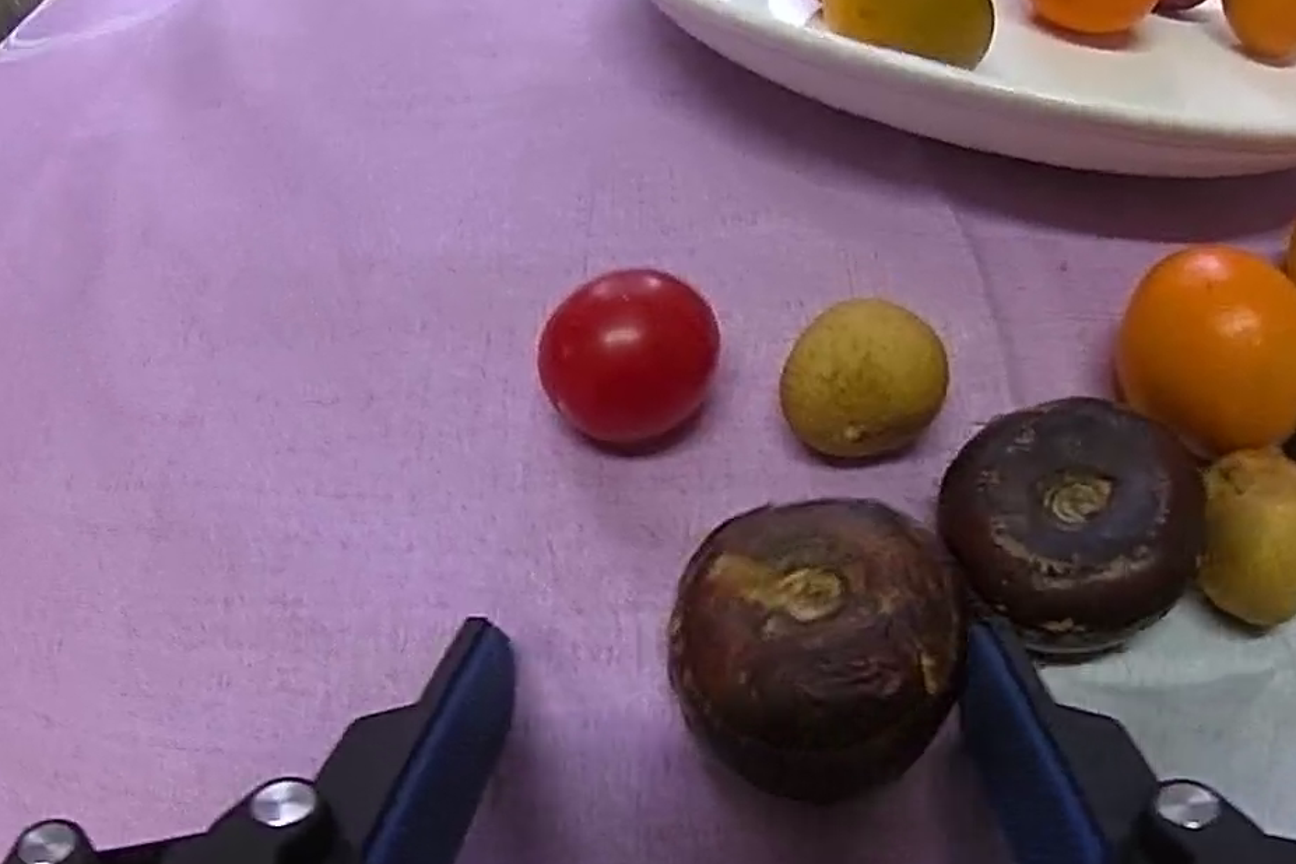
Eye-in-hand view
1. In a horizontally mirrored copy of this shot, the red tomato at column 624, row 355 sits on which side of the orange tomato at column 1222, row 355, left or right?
Right.
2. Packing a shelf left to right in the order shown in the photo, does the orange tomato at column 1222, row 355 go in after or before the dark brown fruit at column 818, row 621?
After.
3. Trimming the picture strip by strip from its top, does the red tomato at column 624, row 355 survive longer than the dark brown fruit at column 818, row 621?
No.
